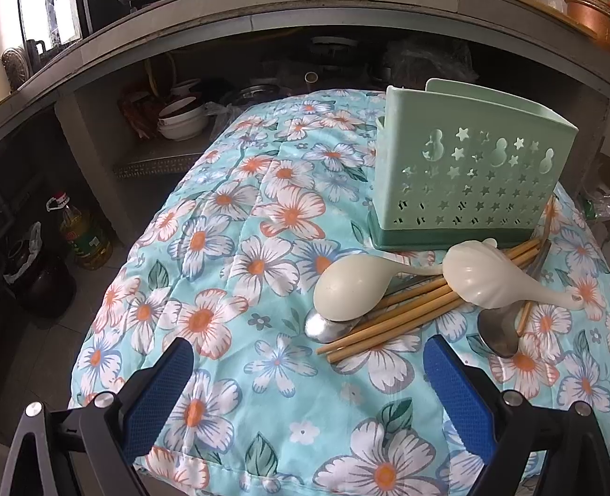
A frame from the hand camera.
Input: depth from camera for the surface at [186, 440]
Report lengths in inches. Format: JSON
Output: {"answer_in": 6.0}
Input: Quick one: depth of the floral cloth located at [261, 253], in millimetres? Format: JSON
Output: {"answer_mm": 251}
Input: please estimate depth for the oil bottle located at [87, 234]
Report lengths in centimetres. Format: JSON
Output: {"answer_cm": 88.0}
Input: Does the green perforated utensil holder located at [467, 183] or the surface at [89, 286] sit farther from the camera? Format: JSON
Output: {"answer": "surface at [89, 286]"}
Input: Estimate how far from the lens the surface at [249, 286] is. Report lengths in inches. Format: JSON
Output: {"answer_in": 9.1}
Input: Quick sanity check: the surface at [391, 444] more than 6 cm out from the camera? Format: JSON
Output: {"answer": true}
